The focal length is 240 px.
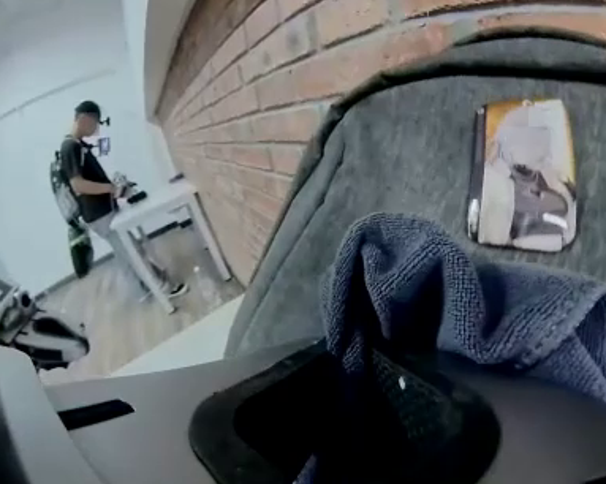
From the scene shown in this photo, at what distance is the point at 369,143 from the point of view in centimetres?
14.0

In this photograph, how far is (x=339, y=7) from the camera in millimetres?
183

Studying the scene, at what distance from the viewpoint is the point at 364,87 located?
141 mm

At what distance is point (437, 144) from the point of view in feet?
0.349

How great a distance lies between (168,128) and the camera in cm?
182.3

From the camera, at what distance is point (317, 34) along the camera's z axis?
0.740 feet

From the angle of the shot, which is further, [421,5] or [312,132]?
[312,132]

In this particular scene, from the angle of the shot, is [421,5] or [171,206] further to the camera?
[171,206]

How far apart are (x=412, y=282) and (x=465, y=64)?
118 millimetres

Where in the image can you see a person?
[87,201]

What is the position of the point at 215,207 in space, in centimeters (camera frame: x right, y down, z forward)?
(-45.4, -17.1, 123.4)

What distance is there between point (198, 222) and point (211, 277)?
1.839 ft

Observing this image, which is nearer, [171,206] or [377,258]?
[377,258]

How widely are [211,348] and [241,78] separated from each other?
1.725 feet

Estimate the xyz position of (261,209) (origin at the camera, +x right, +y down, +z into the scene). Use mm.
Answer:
(-109, -84, 633)

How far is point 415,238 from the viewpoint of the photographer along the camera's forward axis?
0.288 ft

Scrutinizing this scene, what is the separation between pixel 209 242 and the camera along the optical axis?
1.772 meters

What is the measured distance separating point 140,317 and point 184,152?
1.339m
